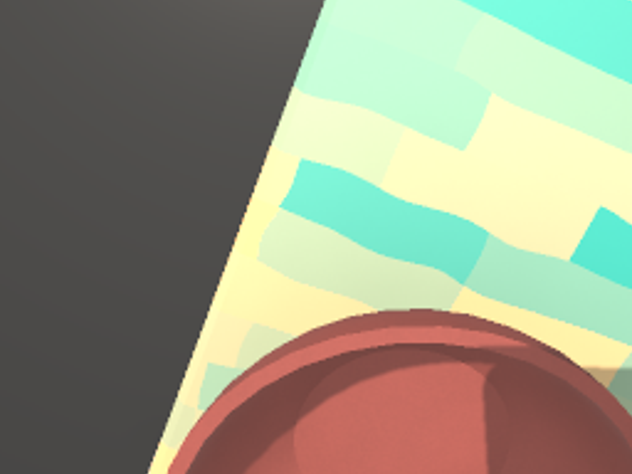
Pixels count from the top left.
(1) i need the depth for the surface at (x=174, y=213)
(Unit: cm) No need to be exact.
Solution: approximately 99cm
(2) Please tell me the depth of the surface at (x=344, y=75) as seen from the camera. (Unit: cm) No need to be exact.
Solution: approximately 13cm
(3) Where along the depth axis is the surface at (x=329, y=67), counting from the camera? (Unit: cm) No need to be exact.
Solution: approximately 13cm
